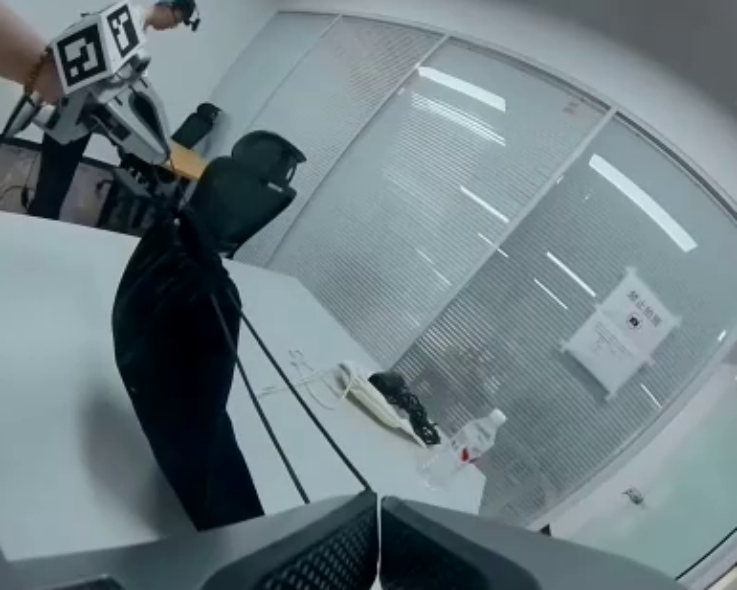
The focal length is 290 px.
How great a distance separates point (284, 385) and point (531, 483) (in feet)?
4.149

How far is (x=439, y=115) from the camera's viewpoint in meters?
1.523

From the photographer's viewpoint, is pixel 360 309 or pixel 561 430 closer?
pixel 561 430

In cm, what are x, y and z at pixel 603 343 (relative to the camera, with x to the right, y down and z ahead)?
(101.1, 16.5, 101.9)

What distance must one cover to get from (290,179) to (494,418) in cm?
112.6

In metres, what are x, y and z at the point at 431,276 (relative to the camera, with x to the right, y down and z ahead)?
(0.307, -0.094, 1.415)

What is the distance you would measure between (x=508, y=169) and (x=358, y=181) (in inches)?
31.76

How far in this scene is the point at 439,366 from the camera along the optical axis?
52.46 inches

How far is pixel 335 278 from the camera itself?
166.3 cm

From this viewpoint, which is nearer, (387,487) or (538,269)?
(387,487)

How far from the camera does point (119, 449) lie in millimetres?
234

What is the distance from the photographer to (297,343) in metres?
0.717

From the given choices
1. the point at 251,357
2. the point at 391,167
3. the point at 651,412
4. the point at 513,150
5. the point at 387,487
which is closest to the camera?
the point at 387,487

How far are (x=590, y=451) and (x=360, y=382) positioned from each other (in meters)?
1.164

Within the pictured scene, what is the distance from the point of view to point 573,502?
3.036 ft

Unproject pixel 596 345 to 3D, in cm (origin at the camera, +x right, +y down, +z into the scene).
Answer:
(98.1, 17.6, 103.4)

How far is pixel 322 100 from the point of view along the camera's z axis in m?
1.923

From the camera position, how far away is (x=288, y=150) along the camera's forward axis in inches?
41.51

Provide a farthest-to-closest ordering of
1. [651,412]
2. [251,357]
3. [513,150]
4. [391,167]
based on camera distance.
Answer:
[391,167], [513,150], [651,412], [251,357]

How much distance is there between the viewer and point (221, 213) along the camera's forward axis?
3.439ft

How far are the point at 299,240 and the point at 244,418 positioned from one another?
5.057ft

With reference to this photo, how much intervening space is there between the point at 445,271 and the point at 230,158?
1005mm

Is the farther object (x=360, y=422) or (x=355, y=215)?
(x=355, y=215)
